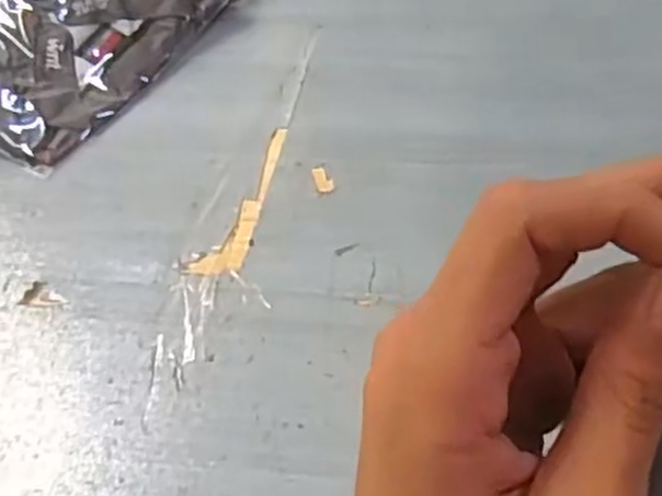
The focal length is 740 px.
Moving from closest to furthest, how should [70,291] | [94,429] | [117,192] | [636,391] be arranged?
[636,391]
[94,429]
[70,291]
[117,192]

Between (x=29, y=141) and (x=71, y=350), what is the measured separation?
219 millimetres

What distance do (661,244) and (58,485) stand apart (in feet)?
1.375

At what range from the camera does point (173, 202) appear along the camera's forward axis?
0.596m

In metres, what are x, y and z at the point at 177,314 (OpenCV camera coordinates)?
(-0.101, 0.042, 0.531)

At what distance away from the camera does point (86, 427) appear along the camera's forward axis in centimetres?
49.2

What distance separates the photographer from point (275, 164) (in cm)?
61.2

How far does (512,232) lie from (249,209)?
0.458 m

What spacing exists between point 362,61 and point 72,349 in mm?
353

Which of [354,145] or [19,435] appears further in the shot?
[354,145]

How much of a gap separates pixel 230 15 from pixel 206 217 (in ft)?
0.885

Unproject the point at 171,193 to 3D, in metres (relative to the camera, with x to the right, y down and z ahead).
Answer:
(-0.121, -0.045, 0.601)

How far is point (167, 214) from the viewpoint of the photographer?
0.588 m

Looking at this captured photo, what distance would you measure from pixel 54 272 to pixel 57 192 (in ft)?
0.283

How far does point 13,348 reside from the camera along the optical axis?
53.9 centimetres

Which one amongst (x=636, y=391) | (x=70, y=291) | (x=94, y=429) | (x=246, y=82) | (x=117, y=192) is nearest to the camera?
(x=636, y=391)

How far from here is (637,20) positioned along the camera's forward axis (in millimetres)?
681

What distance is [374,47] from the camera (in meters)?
0.708

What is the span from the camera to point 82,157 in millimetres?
654

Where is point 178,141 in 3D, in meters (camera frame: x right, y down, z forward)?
(-0.125, -0.092, 0.643)

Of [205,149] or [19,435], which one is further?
[205,149]

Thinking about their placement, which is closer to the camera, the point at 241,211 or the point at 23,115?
the point at 241,211

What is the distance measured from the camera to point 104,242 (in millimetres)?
582
